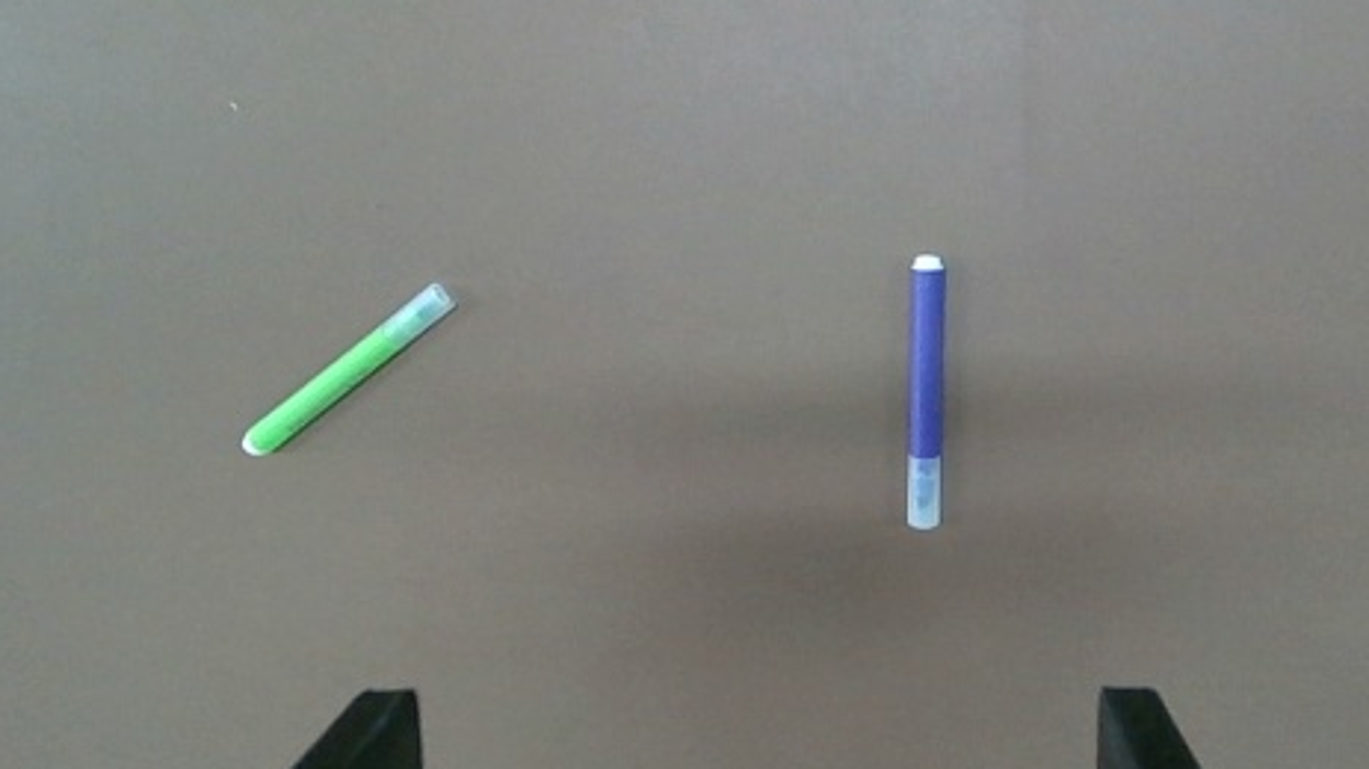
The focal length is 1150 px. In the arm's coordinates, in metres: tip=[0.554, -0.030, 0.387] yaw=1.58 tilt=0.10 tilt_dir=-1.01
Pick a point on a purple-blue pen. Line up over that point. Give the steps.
Purple-blue pen: pixel (926, 270)
Going straight down, the gripper lands at: (884, 295)
Offset right in the picture ~ 0.020 m
Offset up in the picture ~ 0.013 m
Picture right, in the arm's axes = (cos(yaw), sin(yaw)) = (cos(1.58), sin(1.58)) = (-0.009, 1.000)
Picture up, in the arm's axes = (-sin(yaw), cos(yaw)) = (-1.000, -0.009)
Move = offset right * picture right + offset up * picture up = 0.020 * (-0.009, 1.000) + 0.013 * (-1.000, -0.009) = (-0.013, 0.020) m
New position = tip + move = (0.554, -0.030) + (-0.013, 0.020) = (0.541, -0.010) m
Distance to move = sqrt((-0.013)**2 + 0.020**2) = 0.024 m
Lined up before moving (within 0.02 m)? 0.024 >= 0.02, so no
